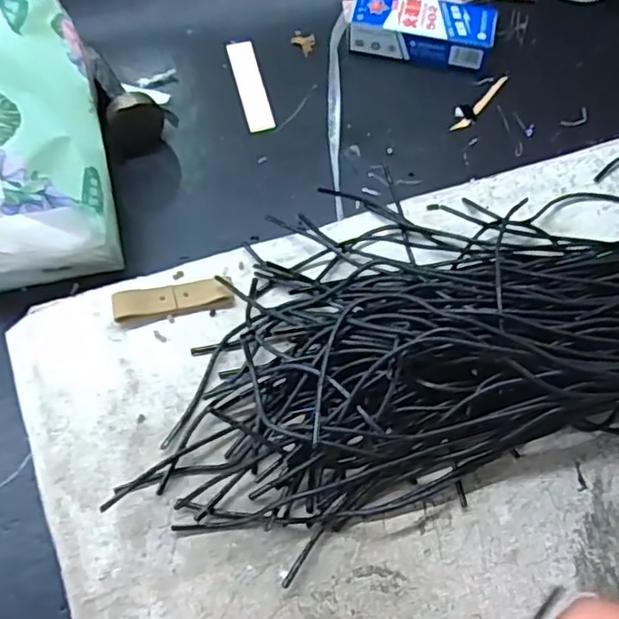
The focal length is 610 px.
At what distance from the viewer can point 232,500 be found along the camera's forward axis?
0.933 ft

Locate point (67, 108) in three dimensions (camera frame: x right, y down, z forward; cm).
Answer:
(-12.6, -10.4, 35.3)

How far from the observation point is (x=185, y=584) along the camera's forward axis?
0.268 m

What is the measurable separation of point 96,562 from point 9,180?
18.5cm

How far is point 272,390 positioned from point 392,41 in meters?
0.295

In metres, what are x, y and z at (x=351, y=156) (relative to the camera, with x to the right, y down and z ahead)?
(0.030, -0.102, 0.426)

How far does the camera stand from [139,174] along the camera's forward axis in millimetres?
425

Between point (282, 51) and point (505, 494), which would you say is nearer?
point (505, 494)

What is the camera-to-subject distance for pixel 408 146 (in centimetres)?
42.9

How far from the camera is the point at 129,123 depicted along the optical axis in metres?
0.419

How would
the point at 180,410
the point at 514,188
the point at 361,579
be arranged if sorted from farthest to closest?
the point at 514,188 > the point at 180,410 > the point at 361,579

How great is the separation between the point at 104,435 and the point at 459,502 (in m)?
0.174

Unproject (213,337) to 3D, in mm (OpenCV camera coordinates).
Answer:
(-50, 16, 331)

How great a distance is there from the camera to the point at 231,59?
0.476 m

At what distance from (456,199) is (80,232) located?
0.210m

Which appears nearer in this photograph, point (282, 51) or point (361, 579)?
point (361, 579)

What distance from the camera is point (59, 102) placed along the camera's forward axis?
351 mm

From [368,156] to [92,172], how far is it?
6.89 inches

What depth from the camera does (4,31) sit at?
0.341 m

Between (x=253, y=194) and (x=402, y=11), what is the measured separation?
0.181 m

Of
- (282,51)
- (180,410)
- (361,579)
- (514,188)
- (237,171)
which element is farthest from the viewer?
(282,51)

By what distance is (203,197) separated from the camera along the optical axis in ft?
1.370

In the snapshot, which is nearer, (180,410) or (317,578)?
(317,578)
